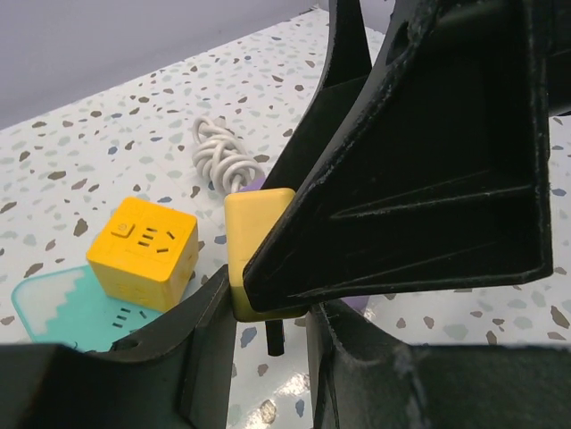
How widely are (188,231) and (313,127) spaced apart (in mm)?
132

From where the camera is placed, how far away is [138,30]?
0.56 metres

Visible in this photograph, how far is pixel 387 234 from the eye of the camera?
0.09 meters

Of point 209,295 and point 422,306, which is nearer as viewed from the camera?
point 209,295

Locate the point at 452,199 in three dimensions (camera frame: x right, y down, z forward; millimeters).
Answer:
(40, -4, 86)

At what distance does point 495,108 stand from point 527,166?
15 millimetres

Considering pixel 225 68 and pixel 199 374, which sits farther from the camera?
pixel 225 68

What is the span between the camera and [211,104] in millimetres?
517

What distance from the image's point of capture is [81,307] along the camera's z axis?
26.7cm

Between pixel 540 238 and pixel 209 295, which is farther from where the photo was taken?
pixel 209 295

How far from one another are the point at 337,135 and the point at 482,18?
0.04 metres

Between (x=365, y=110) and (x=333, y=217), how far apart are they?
0.03m

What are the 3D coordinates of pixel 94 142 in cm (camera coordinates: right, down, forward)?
(-26.4, -10.0, 46.3)

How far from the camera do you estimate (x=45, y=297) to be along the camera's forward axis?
267 mm

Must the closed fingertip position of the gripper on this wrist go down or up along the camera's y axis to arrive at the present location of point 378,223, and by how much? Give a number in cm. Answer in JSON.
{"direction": "up", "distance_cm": 2.3}

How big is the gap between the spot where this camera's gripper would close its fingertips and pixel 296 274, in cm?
5.0

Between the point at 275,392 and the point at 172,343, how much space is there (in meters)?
0.22

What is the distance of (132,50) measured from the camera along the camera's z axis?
1.877ft

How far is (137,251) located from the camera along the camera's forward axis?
9.40 inches

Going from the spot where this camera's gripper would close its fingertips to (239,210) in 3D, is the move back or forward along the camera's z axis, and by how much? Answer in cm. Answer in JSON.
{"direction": "back", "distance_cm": 3.0}

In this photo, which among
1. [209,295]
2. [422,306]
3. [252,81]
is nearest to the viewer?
[209,295]

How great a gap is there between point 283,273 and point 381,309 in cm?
23.2

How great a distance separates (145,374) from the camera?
0.156 feet

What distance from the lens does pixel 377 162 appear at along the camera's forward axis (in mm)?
87

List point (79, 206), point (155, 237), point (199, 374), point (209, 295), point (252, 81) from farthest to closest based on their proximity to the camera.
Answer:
point (252, 81) > point (79, 206) > point (155, 237) > point (209, 295) > point (199, 374)

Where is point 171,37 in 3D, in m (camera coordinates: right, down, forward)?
(-0.209, -0.315, 0.604)

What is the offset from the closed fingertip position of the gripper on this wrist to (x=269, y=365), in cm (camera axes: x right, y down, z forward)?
(-0.9, 9.4, 13.0)
